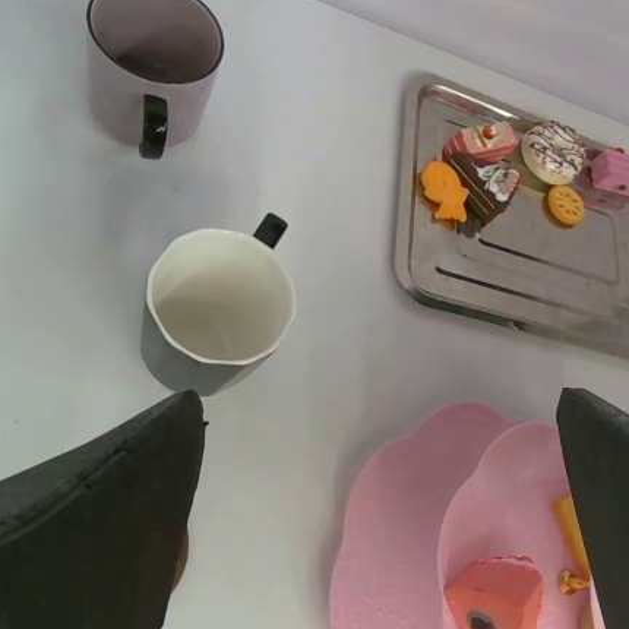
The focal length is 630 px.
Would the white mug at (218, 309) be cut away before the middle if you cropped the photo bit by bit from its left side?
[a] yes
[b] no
[a]

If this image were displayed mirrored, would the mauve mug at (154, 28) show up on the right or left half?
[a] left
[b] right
[b]

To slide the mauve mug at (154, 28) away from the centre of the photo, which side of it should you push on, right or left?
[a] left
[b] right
[b]

